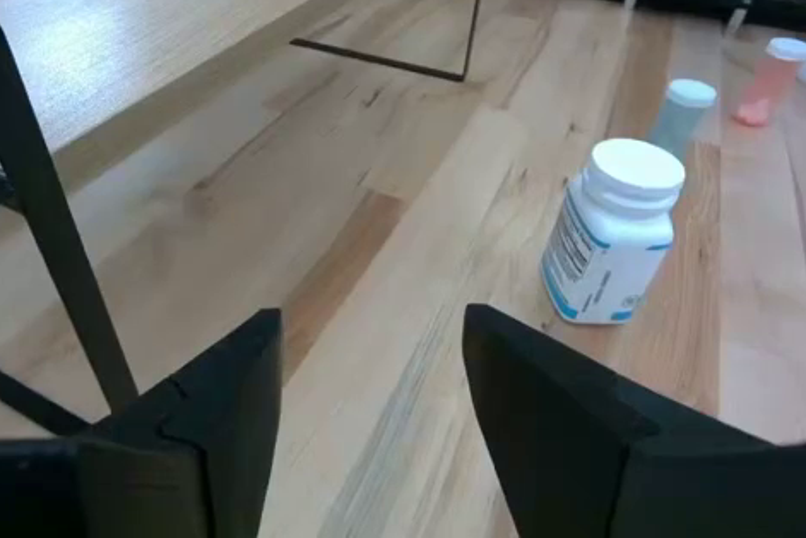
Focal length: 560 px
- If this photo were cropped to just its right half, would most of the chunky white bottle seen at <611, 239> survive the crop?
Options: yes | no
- yes
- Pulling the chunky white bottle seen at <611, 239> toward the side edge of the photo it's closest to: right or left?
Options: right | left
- right
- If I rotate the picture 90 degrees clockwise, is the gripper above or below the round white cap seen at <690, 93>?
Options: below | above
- above
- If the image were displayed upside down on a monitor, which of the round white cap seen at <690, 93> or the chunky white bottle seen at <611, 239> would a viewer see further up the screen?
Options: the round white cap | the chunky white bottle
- the chunky white bottle
